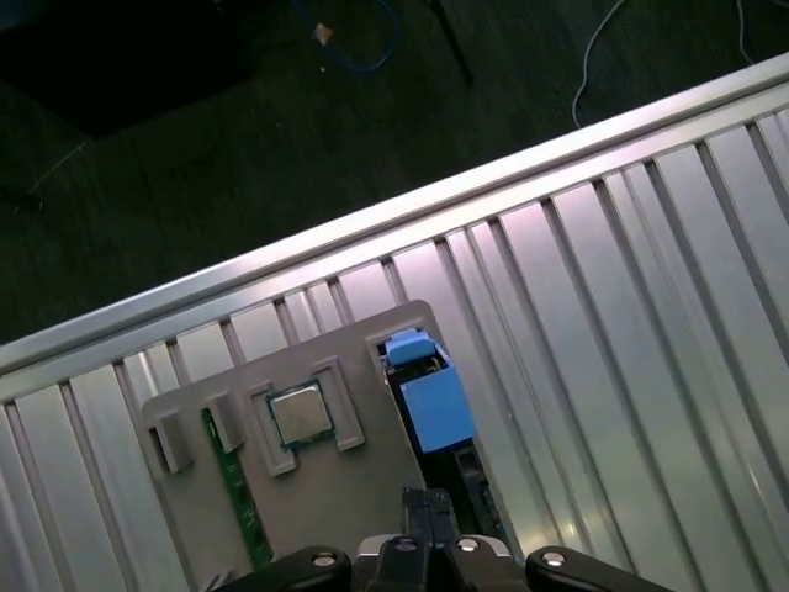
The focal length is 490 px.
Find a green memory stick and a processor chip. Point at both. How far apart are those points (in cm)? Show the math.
Green memory stick: at (236, 485), depth ≈ 30.3 cm
Processor chip: at (297, 416), depth ≈ 31.1 cm
Difference in the image plane ≈ 5.6 cm
Depth difference = 31.1 − 30.3 = 0.8 cm
Distance = √(difference in the image plane² + depth difference²) = √(5.6² + 0.8²) = 5.7 cm
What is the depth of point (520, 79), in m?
1.20
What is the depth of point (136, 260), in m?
1.15
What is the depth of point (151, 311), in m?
0.34
